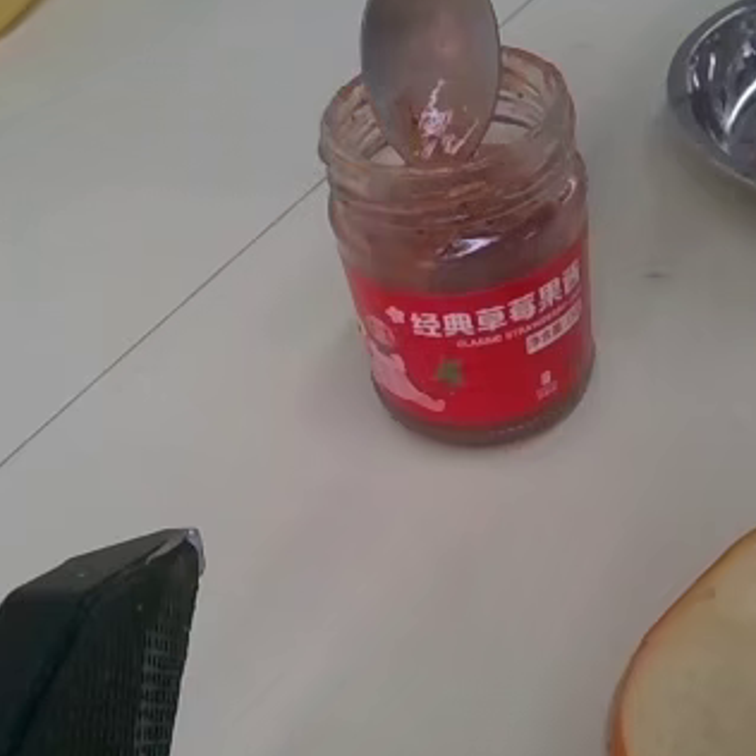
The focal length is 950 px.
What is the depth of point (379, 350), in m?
0.230
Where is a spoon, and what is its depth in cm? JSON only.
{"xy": [429, 20], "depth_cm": 18.0}
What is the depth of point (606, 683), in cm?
20.3
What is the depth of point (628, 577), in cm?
21.9
